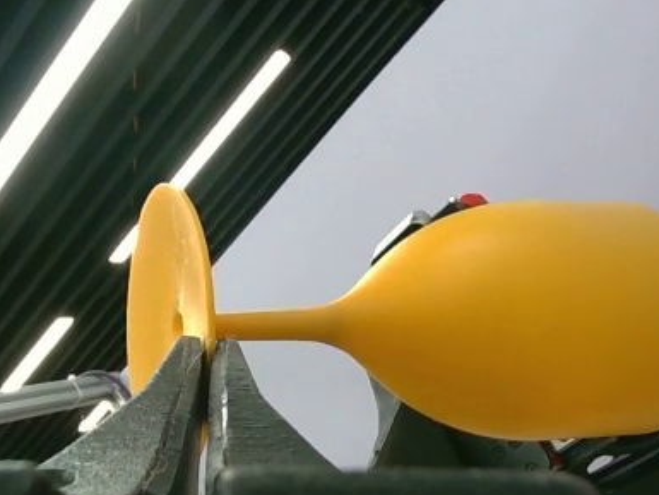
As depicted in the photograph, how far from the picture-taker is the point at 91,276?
9.723ft

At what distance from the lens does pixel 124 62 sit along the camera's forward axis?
225.9 cm

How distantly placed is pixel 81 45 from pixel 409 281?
2.111 meters

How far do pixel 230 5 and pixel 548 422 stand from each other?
254.2 cm

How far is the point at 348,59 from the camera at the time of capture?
3241mm

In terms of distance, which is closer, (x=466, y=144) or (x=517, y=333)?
(x=517, y=333)

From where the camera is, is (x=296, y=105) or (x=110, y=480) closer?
(x=110, y=480)

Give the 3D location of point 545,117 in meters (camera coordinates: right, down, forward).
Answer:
(0.234, -0.143, 0.774)

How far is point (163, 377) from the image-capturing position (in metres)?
0.114

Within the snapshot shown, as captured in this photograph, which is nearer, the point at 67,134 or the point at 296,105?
the point at 67,134

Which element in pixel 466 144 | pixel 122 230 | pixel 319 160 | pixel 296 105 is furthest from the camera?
pixel 296 105

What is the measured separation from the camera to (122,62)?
225.4 centimetres

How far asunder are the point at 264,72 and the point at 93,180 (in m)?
0.851

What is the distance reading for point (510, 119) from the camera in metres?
0.787

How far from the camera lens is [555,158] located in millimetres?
767

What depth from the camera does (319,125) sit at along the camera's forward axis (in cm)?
344.8

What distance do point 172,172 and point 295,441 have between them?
289.5 centimetres

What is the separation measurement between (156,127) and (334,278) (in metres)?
1.969

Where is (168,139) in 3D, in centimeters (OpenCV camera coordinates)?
(-67.0, -44.8, 272.3)

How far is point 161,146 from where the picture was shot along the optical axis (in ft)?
8.921

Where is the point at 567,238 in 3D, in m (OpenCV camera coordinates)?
(0.051, -0.002, 0.152)

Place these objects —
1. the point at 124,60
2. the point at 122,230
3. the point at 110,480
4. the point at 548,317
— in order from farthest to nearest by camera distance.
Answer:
the point at 122,230 > the point at 124,60 > the point at 548,317 > the point at 110,480

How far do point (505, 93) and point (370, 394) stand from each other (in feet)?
1.255
